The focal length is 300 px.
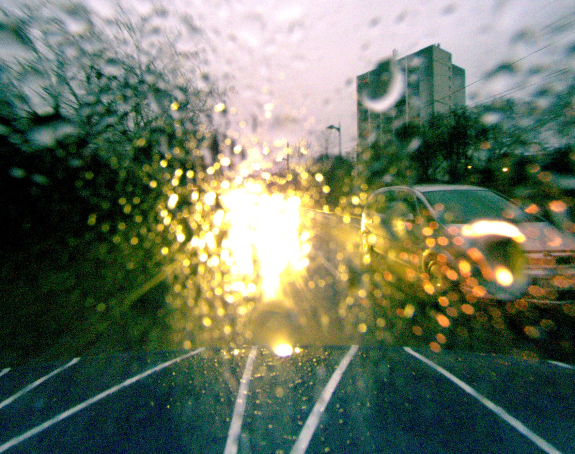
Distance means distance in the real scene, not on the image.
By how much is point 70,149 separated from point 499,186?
139 ft

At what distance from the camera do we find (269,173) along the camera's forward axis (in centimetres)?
5426

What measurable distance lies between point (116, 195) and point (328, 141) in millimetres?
17059

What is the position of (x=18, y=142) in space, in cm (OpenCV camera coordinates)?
(-853, -263, 835)

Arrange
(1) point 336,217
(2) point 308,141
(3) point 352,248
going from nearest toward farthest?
(3) point 352,248
(1) point 336,217
(2) point 308,141

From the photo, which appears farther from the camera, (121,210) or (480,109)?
(480,109)

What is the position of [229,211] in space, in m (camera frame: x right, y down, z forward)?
(-5.25, -1.43, 26.40)

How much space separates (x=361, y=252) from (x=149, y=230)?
8.72 m

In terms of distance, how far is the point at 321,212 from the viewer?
2372 cm

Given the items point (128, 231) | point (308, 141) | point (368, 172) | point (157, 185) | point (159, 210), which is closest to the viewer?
point (128, 231)

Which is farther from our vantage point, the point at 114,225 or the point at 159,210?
the point at 159,210

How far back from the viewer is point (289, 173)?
4049 cm

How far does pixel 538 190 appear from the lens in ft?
104

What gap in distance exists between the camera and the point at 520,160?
32.2 m

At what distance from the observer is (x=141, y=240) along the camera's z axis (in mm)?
9688

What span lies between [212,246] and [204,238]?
1105 mm

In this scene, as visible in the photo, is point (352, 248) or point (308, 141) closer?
point (352, 248)

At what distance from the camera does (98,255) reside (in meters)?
7.00

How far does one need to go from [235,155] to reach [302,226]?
44.4m

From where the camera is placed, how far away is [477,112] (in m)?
35.3

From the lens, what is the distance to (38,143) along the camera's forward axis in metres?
10.2

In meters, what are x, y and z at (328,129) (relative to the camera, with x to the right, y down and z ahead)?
(2.90, -6.95, 21.10)

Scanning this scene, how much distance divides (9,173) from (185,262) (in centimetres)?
524
